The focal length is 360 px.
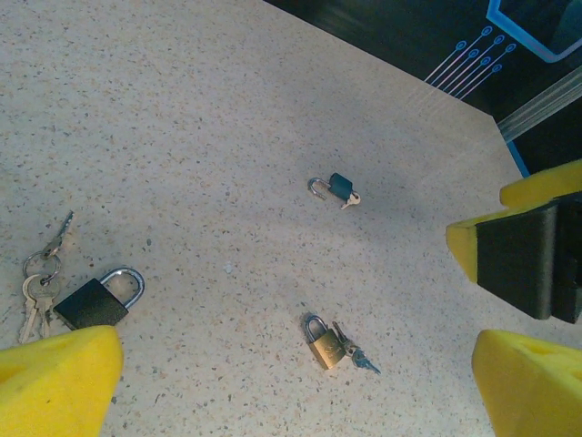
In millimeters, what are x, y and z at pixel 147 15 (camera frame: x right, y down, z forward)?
(-154, -216, 376)

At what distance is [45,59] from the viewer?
290mm

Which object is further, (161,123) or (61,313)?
(161,123)

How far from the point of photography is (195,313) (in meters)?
0.257

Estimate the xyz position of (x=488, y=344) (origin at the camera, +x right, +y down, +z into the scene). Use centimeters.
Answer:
(4.9, 3.1, 8.7)

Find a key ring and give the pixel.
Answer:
(36, 291)

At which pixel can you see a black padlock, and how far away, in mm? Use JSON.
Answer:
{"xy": [95, 301], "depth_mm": 217}

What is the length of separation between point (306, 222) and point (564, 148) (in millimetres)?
675

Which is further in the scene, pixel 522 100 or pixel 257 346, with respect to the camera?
pixel 522 100

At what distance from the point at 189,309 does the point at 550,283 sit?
0.725 ft

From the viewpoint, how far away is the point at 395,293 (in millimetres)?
371

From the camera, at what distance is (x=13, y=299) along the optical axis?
0.206m

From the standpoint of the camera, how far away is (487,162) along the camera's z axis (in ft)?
2.166

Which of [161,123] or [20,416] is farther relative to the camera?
[161,123]

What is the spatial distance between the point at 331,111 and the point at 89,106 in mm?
288

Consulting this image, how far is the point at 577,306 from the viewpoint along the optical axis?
170 millimetres

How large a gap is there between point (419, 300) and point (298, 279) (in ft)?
0.507

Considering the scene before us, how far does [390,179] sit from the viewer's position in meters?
0.466

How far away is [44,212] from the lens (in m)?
0.236
